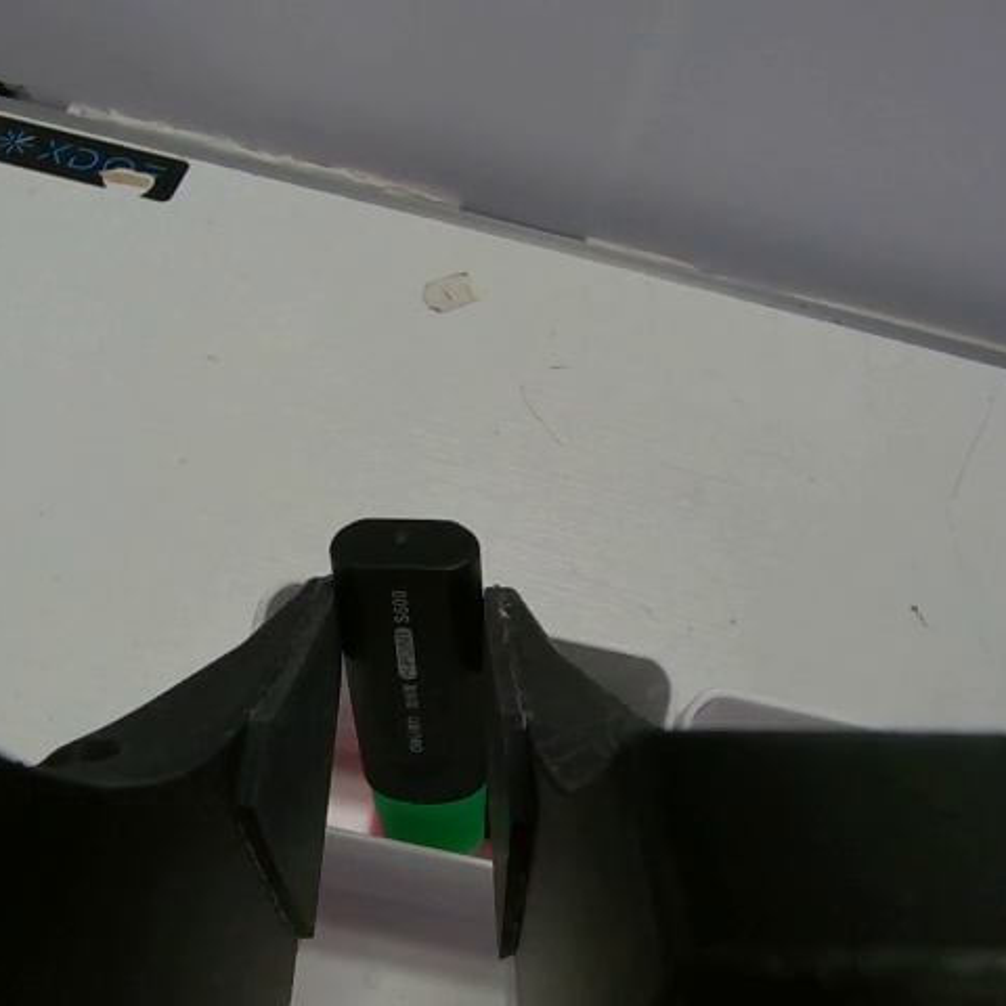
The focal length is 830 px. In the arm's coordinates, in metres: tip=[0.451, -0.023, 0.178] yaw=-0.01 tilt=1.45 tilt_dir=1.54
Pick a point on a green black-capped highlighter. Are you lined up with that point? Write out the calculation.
Green black-capped highlighter: pixel (405, 575)
Spot straight below the gripper: (413, 603)
Offset right in the picture ~ -0.003 m
Offset up in the picture ~ -0.005 m (measured in the arm's xy plane; from this camera angle, the point appears above the landing spot)
Picture right, in the arm's axes = (cos(yaw), sin(yaw)) = (cos(-0.01), sin(-0.01)) = (1.000, -0.010)
Picture up, in the arm's axes = (-sin(yaw), cos(yaw)) = (0.010, 1.000)
Move = offset right * picture right + offset up * picture up = -0.003 * (1.000, -0.010) + (-0.005) * (0.010, 1.000) = (-0.003, -0.005) m
New position = tip + move = (0.451, -0.023) + (-0.003, -0.005) = (0.448, -0.028) m
Distance to move = sqrt((-0.003)**2 + (-0.005)**2) = 0.006 m
Lined up (within 0.02 m)? 0.006 < 0.02, so yes
